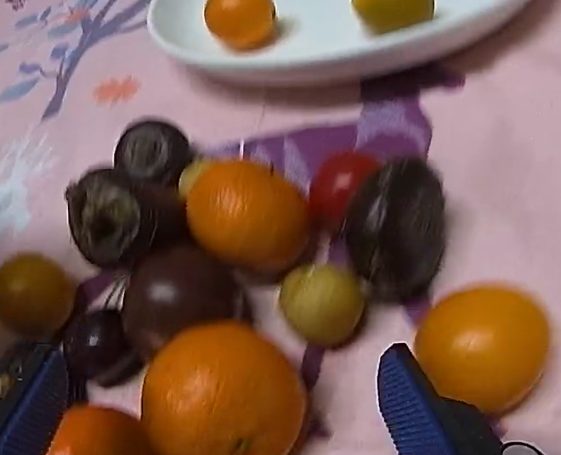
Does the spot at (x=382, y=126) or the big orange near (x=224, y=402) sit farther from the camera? The spot at (x=382, y=126).
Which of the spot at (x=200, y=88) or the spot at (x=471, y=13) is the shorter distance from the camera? The spot at (x=471, y=13).
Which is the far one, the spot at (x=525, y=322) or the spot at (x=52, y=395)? The spot at (x=525, y=322).
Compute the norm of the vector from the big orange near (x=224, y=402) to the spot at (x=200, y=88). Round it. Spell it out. Twenty centimetres.
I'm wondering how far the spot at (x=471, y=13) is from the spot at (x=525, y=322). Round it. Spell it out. Thirteen centimetres.
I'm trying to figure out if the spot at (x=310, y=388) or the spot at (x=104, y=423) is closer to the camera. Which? The spot at (x=104, y=423).
